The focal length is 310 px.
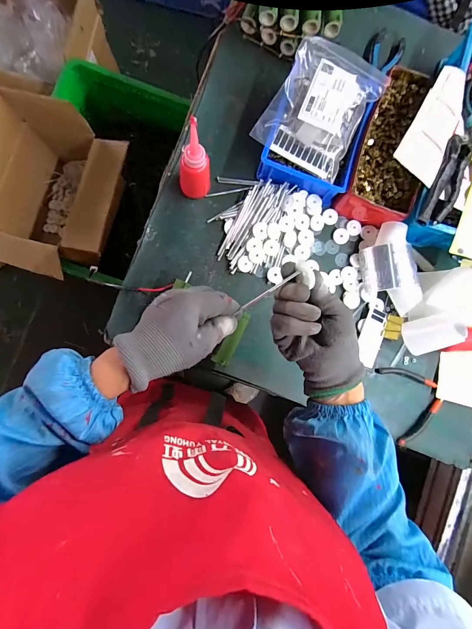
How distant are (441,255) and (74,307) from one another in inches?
49.66

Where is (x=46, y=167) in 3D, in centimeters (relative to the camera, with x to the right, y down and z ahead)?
(-56.4, -43.7, 92.8)

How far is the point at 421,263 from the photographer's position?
22.45 inches

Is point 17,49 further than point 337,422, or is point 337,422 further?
point 17,49

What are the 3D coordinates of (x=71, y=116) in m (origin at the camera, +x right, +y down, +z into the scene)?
(-0.485, -0.582, 0.918)

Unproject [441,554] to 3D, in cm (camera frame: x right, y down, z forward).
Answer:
(37.3, 43.7, 56.7)

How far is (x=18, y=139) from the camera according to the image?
819mm

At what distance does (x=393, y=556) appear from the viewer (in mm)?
285

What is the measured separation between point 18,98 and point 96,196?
13.16 inches

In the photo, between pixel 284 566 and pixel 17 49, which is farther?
pixel 17 49

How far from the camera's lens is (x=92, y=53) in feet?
3.38

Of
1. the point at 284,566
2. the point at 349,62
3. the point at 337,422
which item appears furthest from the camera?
the point at 349,62

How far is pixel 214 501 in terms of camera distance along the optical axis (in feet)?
0.64

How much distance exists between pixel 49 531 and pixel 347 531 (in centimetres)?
26.0

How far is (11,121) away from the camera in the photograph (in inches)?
30.93

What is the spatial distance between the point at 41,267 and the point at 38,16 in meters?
0.83

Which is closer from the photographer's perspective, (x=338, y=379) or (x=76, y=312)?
(x=338, y=379)

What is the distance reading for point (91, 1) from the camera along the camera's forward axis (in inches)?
36.76

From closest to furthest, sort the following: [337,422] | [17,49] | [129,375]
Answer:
[129,375] → [337,422] → [17,49]

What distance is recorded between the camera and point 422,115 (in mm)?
484

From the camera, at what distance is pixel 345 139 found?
489 millimetres

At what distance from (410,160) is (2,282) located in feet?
4.55

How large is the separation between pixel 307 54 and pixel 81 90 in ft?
2.65
